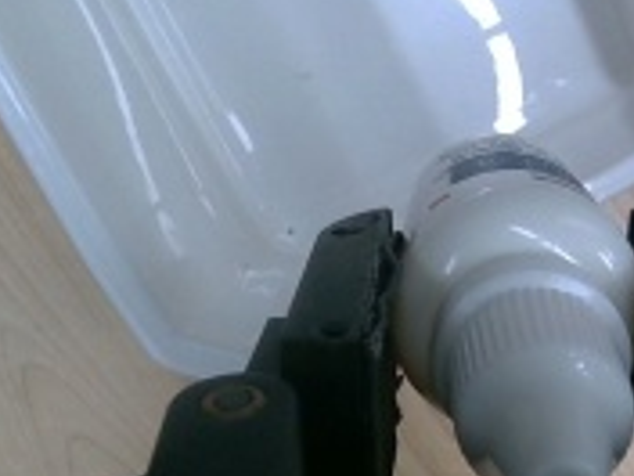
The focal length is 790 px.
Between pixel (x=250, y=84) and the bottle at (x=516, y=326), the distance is two hundred ten millimetres.
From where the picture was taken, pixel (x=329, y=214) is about two hundred seventy-five millimetres away.
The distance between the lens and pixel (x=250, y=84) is two hundred seventy-three millimetres.
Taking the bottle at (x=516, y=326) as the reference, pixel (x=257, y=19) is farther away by one hundred ninety-five millimetres.
